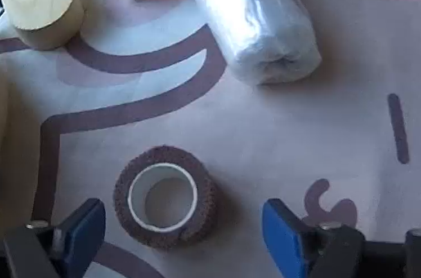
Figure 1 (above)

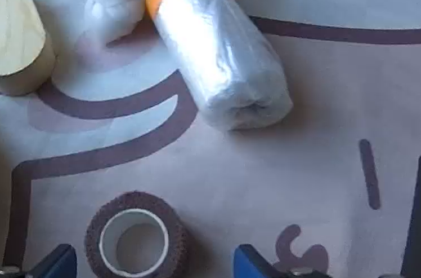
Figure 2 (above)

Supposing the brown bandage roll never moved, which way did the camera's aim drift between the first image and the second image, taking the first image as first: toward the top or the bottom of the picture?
The top
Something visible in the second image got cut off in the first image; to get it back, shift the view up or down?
Up
